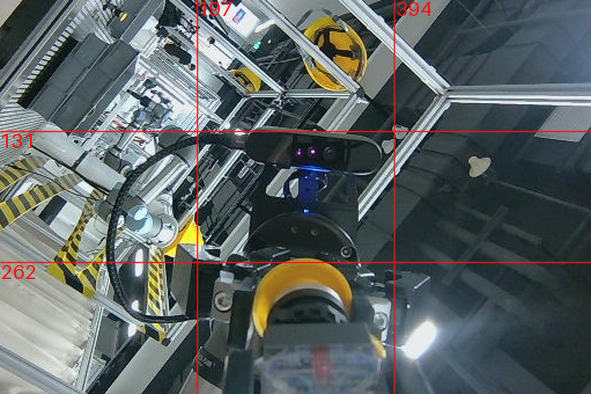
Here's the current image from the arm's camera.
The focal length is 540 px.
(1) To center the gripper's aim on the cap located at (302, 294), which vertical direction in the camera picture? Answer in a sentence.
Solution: For the fingers to point right at the cap located at (302, 294), the wrist-cam view says move up.
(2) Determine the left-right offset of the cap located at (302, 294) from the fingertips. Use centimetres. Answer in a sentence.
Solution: In the left-right direction, the cap located at (302, 294) is displaced from the claw by 0.4 centimetres left.
